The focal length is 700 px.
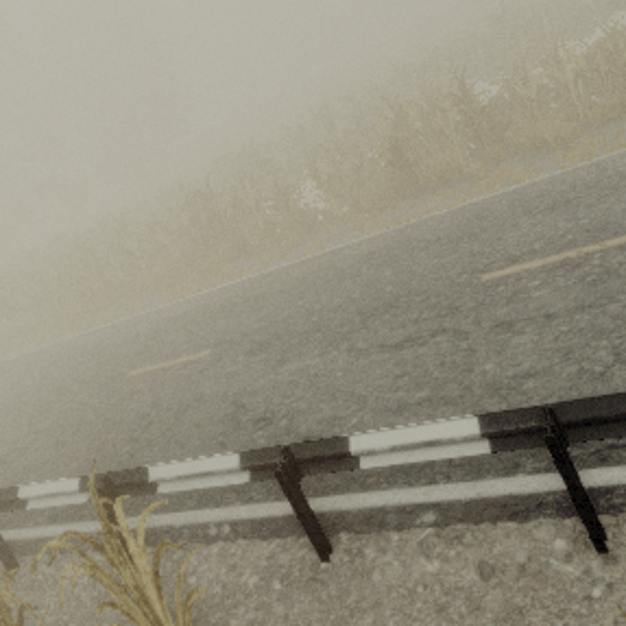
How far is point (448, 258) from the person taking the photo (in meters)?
10.0

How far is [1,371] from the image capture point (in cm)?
1622

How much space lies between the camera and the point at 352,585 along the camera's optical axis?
18.6ft

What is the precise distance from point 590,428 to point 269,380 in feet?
14.7

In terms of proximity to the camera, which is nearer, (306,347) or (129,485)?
(129,485)

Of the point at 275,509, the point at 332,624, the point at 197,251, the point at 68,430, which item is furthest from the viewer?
the point at 197,251

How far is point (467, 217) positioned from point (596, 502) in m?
6.68

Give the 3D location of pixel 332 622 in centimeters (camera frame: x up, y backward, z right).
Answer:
(-219, -541, 7)

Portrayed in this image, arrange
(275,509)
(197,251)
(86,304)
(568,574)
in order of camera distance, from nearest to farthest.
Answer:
(568,574)
(275,509)
(197,251)
(86,304)

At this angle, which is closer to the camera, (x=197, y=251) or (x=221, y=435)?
(x=221, y=435)

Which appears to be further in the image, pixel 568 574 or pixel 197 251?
pixel 197 251

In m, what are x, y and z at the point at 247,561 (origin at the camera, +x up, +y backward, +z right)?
(-2.14, -6.35, -0.63)

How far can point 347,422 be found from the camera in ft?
24.1

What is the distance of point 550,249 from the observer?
8.87 meters

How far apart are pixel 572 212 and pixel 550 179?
1.97m

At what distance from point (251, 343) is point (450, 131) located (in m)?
7.26

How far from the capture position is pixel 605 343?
266 inches

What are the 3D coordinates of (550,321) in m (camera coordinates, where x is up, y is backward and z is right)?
(-0.03, -7.42, 2.18)

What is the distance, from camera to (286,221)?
17863 millimetres

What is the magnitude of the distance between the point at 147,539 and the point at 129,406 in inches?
130
